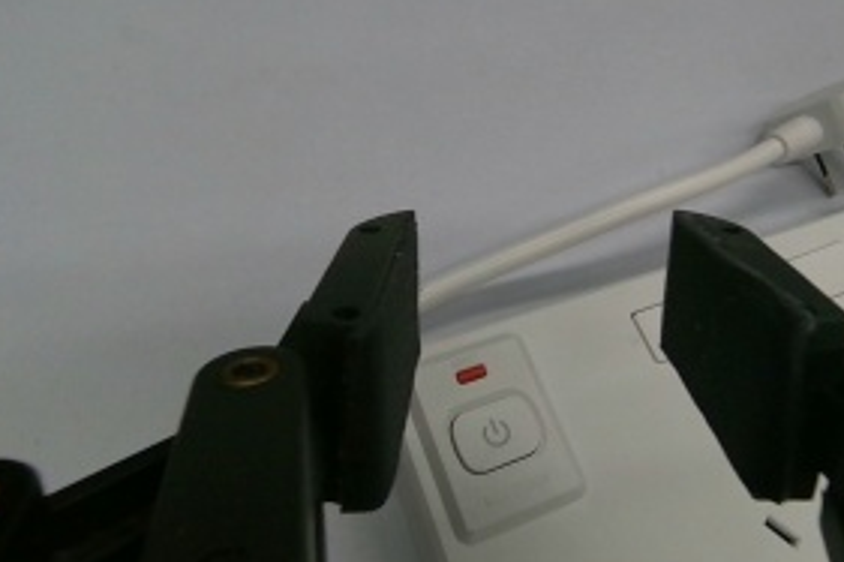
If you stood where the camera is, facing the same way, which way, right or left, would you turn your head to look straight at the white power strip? Right
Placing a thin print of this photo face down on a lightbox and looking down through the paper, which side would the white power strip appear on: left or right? Left
